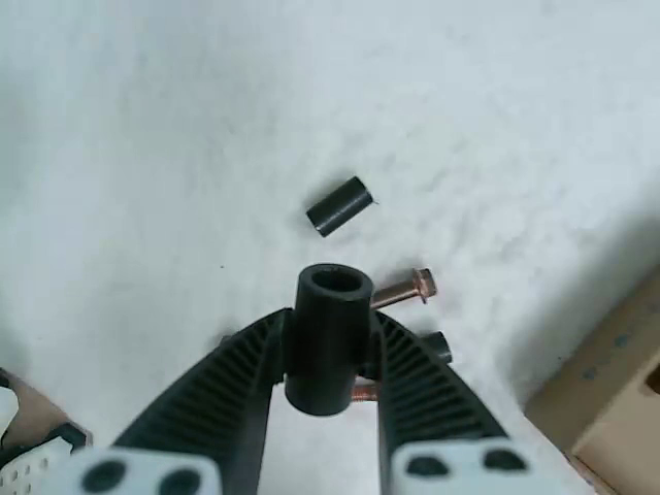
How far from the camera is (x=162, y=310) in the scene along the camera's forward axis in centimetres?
26.3

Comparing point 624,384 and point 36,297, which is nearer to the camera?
point 624,384

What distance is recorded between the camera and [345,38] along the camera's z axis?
25.2 centimetres

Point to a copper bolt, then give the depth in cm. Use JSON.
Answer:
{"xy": [403, 290], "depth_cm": 24.8}

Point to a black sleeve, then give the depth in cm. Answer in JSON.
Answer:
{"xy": [327, 361], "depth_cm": 12.1}

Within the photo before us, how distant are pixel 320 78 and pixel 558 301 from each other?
177 mm

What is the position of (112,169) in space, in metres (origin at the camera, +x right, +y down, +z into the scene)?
(-0.127, -0.044, 0.261)

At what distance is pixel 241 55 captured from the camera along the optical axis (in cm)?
25.5

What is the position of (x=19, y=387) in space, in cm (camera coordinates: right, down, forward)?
(-18.4, 8.0, 26.6)

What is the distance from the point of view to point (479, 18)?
24.8 cm

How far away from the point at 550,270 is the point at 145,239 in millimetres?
223

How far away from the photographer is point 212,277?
0.26 meters

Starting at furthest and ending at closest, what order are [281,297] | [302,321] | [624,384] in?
1. [281,297]
2. [624,384]
3. [302,321]

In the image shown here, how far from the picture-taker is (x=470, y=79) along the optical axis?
9.81 inches

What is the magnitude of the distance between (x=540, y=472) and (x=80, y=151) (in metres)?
0.27

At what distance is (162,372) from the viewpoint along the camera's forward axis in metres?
0.26

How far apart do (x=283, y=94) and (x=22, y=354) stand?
209 mm

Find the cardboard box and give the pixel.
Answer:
(619, 411)

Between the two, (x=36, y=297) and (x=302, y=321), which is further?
(x=36, y=297)

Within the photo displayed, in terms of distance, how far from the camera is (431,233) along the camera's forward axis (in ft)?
0.83
